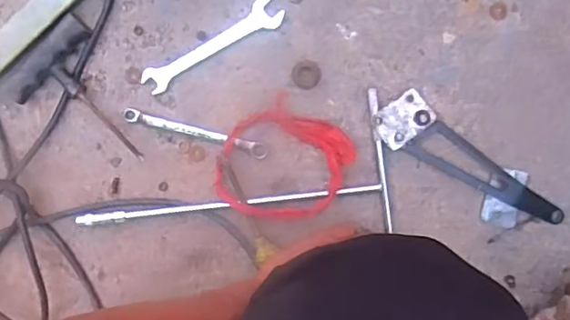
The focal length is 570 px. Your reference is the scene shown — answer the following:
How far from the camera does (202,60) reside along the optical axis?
20.88 inches

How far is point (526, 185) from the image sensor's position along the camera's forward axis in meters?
0.52

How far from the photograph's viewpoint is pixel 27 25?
510 millimetres

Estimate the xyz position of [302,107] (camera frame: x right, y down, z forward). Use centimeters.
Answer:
(1.6, -4.7, 51.0)

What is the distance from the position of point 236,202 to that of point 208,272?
8.2cm

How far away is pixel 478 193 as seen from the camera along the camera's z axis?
1.718 feet

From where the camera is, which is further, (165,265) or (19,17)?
(165,265)

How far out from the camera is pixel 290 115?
20.22 inches

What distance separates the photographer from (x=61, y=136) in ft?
1.81

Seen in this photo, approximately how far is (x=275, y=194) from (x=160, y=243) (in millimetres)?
125

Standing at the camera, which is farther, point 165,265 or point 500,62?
point 165,265

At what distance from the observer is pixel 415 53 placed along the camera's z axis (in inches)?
20.23

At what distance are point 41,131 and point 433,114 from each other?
370 mm

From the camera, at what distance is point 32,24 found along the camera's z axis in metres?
0.51

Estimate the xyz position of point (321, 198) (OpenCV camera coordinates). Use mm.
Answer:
(34, 35, 523)

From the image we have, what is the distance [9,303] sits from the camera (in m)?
0.58

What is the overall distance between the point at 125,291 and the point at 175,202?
0.356 feet

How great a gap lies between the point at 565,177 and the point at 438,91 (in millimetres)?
140

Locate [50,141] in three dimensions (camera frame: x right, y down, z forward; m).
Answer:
(-0.226, -0.018, 0.550)

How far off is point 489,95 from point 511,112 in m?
0.02
